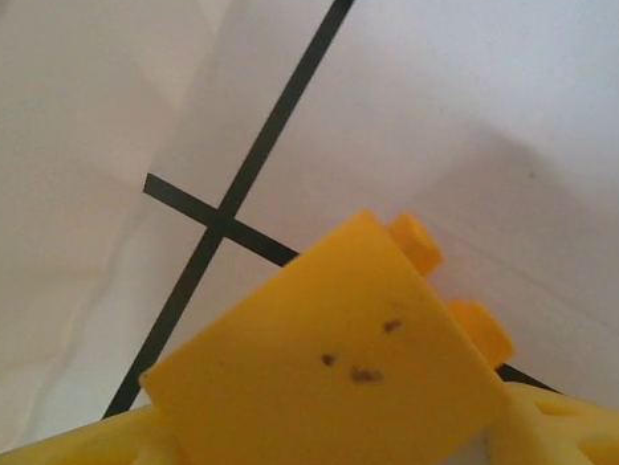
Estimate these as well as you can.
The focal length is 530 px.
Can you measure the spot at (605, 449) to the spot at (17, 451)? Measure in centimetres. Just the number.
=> 7.9
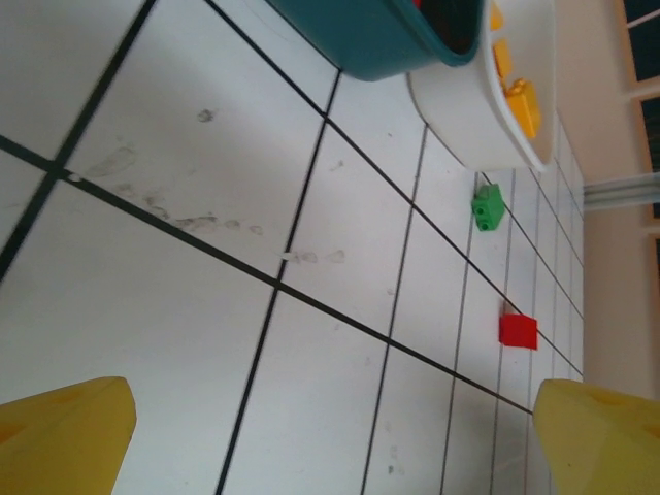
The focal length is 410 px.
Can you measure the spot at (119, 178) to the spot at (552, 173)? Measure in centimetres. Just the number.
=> 64.7
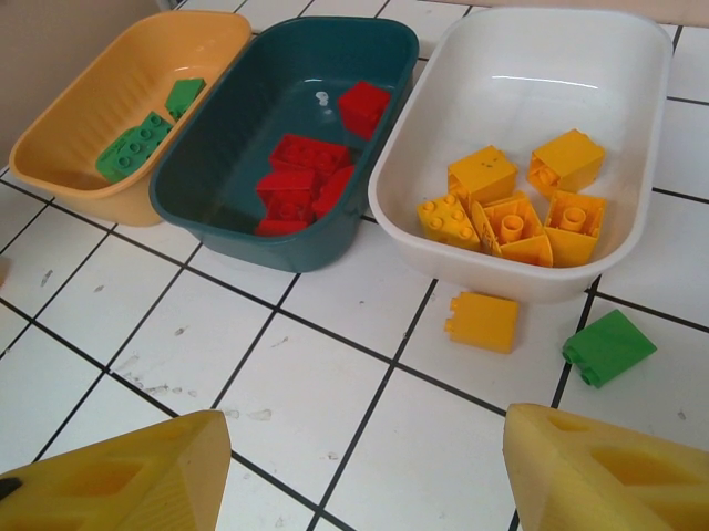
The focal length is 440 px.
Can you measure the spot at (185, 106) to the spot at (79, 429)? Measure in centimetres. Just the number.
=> 30.4
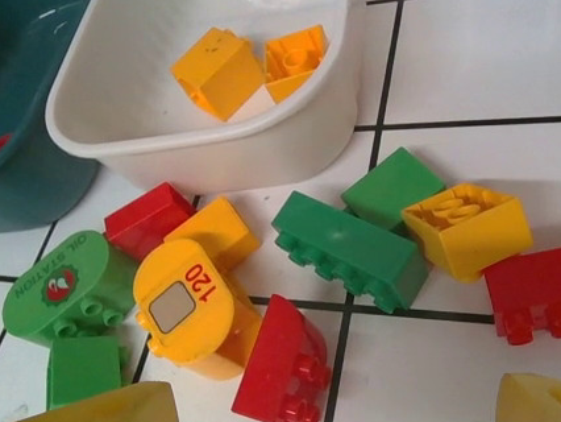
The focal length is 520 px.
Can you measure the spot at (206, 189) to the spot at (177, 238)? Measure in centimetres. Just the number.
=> 3.1
